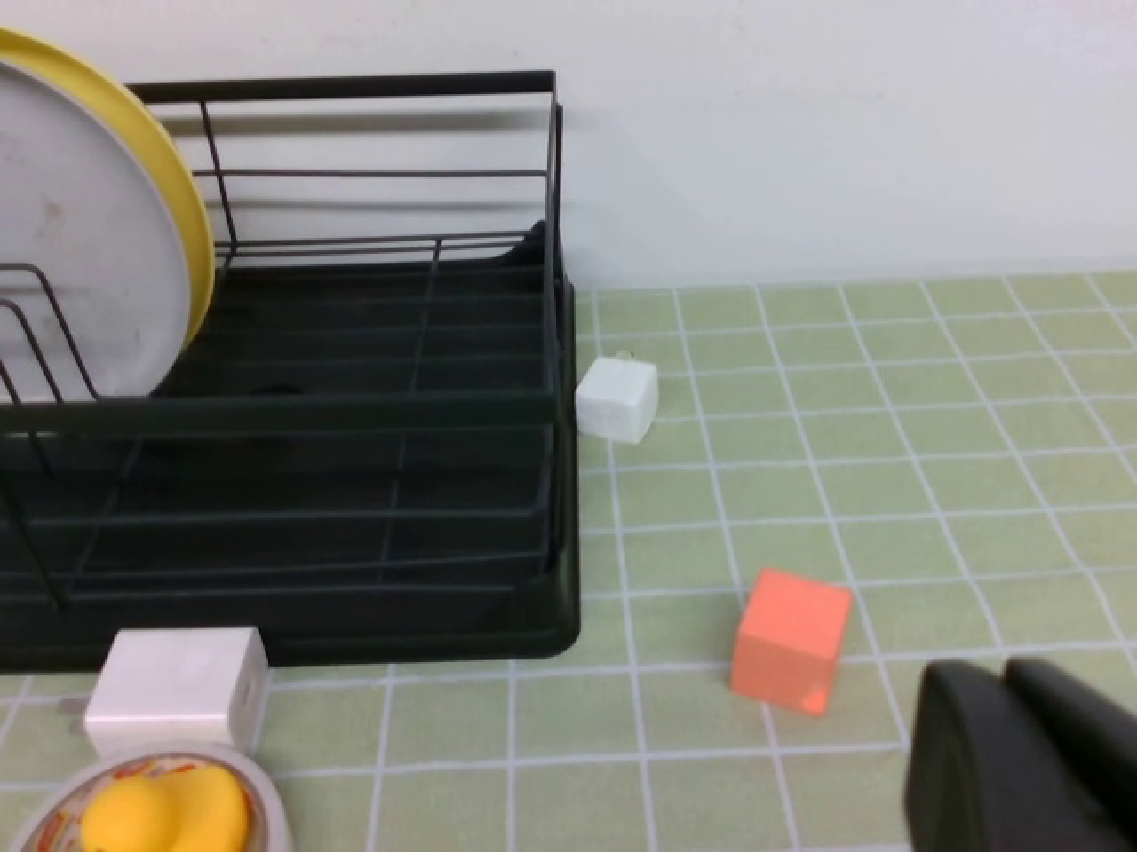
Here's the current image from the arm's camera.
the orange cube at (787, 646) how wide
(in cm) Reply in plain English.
The orange cube at (787, 646) is approximately 3.7 cm in width.
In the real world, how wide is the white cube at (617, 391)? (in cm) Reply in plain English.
The real width of the white cube at (617, 391) is roughly 4.3 cm.
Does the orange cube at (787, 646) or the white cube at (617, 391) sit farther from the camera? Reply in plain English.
Of the orange cube at (787, 646) and the white cube at (617, 391), the one farther from the camera is the white cube.
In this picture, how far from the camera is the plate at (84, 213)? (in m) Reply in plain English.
The plate at (84, 213) appears at a camera distance of 0.507 m.
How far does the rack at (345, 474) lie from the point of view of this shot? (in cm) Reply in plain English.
The camera sees the rack at (345, 474) at a depth of 50.2 cm.
